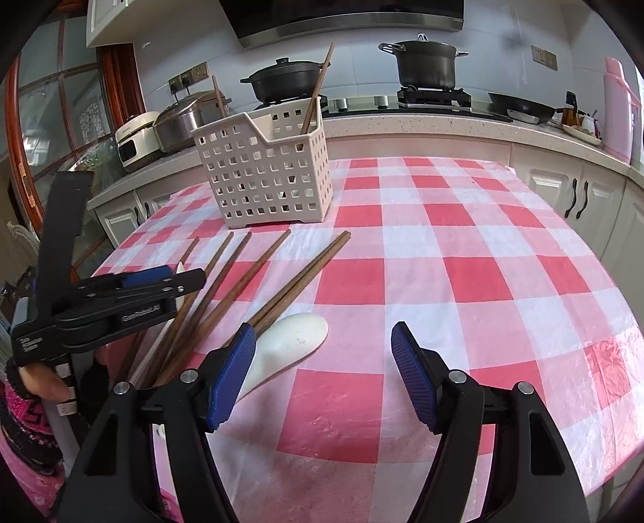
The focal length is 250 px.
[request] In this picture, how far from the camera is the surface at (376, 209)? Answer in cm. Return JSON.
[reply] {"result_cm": 31}
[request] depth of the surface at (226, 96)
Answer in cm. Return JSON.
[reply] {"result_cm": 91}
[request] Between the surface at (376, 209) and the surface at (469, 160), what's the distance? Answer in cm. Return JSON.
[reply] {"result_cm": 33}
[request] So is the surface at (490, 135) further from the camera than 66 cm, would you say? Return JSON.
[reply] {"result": false}
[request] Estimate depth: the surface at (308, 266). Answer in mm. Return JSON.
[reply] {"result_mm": 231}
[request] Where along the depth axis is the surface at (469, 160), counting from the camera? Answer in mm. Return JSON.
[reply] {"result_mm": 441}
